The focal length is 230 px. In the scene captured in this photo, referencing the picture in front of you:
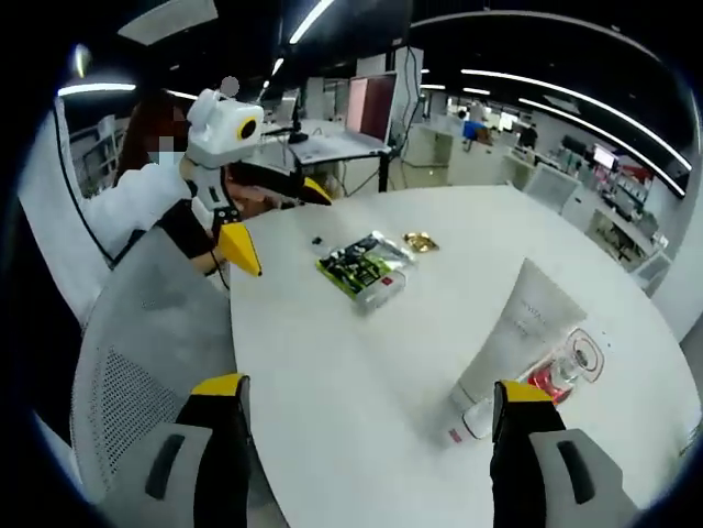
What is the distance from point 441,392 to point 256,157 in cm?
36.0

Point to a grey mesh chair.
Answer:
(143,352)

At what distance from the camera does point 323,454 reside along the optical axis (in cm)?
18.5

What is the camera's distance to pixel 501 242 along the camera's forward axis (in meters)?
0.510

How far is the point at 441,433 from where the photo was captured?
205 mm

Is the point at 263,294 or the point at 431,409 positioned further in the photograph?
the point at 263,294

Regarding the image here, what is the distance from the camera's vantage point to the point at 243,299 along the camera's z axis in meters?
0.340

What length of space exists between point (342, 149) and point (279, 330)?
1.805 feet

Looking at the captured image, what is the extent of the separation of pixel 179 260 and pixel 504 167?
2799mm

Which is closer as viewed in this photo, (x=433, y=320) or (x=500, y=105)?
(x=433, y=320)

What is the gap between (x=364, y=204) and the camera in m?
0.613

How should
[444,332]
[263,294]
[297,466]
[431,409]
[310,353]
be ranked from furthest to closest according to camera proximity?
[263,294], [444,332], [310,353], [431,409], [297,466]

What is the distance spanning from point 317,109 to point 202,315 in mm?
5582

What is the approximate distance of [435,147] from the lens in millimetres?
3241

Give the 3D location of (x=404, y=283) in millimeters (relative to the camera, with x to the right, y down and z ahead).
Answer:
(61, 13, 358)

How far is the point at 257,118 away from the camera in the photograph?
18.3cm

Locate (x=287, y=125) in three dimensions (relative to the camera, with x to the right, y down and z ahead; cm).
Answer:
(-48.2, -91.7, 116.6)

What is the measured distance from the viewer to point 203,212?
0.527 ft
